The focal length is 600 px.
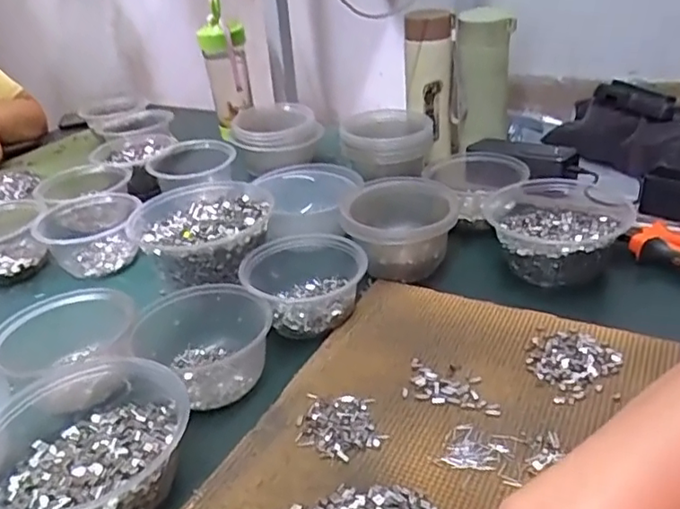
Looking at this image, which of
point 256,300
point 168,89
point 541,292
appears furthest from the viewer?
point 168,89

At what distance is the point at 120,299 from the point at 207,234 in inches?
4.00

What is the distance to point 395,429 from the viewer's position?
43.1 centimetres

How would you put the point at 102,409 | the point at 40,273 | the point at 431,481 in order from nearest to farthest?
the point at 431,481 → the point at 102,409 → the point at 40,273

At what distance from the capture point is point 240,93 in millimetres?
950

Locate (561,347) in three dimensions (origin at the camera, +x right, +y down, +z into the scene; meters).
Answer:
(0.175, 0.074, 0.480)

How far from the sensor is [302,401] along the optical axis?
46.1 centimetres

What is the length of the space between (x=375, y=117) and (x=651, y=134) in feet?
1.098

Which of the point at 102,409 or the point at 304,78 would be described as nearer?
the point at 102,409

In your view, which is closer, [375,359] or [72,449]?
[72,449]

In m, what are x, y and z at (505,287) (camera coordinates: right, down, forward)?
(0.163, 0.032, 0.596)

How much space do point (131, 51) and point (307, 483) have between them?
1168mm

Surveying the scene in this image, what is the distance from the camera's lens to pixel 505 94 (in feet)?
2.780

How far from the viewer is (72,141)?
3.420ft

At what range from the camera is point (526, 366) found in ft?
1.541

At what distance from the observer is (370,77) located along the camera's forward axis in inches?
42.23

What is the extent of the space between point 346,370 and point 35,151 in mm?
787

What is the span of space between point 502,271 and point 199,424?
320 millimetres

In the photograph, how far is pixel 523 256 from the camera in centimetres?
56.7

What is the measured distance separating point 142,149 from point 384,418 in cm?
61.0

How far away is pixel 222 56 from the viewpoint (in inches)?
36.23

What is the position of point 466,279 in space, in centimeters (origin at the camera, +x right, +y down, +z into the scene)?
(12.7, 2.5, 60.8)

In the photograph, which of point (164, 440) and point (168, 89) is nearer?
point (164, 440)
